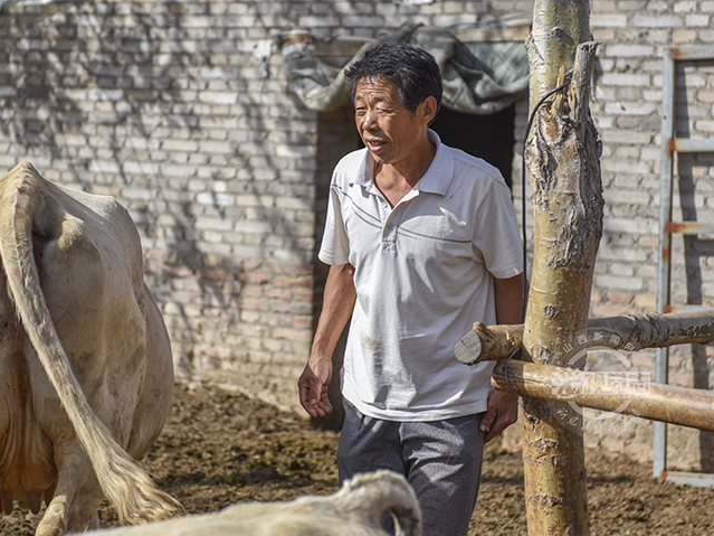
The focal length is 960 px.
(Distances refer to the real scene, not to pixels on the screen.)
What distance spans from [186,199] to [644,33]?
351cm

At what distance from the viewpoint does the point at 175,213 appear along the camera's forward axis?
739 cm

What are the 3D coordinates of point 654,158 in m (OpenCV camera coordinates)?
(1.82, -0.67, 5.96)

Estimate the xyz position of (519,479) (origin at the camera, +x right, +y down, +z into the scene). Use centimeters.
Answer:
(99, 130, 597)

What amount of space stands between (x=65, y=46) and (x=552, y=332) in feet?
20.2

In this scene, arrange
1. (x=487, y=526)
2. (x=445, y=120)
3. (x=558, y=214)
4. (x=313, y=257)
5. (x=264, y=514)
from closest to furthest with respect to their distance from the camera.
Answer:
(x=264, y=514), (x=558, y=214), (x=487, y=526), (x=313, y=257), (x=445, y=120)

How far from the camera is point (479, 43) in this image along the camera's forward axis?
6.36m

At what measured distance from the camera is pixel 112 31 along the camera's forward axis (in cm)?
749

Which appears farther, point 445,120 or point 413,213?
point 445,120

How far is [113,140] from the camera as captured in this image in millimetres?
7552

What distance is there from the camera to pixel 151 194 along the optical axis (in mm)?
7446

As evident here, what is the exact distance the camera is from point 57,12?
7.68 meters

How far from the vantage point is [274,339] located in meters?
7.16

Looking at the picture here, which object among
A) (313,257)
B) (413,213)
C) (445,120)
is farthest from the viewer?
(445,120)

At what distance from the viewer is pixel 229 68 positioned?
7110 mm

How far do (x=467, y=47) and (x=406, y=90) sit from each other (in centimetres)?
369

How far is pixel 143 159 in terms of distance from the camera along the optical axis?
24.4 feet

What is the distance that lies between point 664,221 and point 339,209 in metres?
3.27

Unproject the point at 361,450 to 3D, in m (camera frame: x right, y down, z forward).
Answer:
(0.01, 0.58, 3.09)

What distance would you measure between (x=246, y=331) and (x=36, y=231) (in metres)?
4.28

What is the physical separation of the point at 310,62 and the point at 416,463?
4.25m

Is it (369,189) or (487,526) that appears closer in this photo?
(369,189)

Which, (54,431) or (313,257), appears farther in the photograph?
(313,257)
